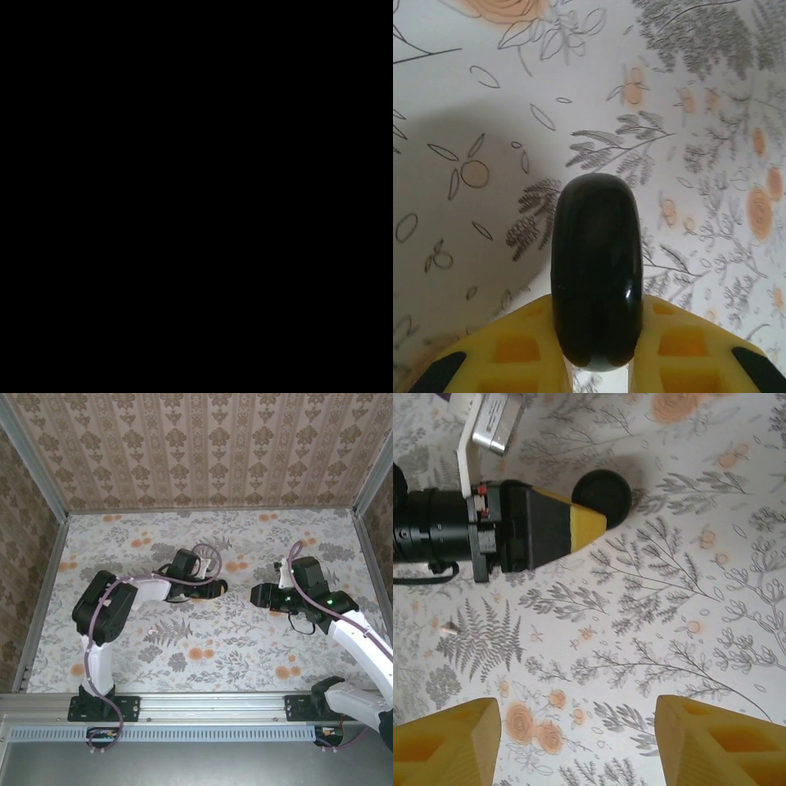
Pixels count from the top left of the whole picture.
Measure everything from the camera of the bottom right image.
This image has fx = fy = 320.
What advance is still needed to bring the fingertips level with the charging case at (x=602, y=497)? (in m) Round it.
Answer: 0.19 meters
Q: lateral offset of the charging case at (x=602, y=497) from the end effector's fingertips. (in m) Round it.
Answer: right 0.02 meters
